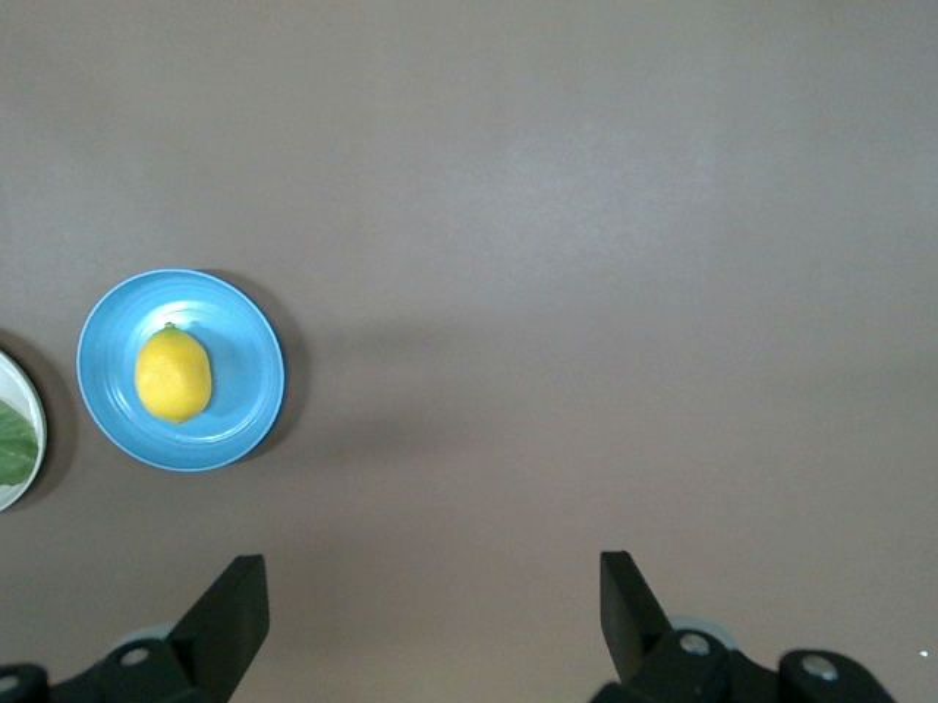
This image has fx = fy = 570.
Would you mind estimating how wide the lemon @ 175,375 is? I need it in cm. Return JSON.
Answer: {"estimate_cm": 7.6}
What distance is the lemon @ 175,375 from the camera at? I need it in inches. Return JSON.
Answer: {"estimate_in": 19.9}
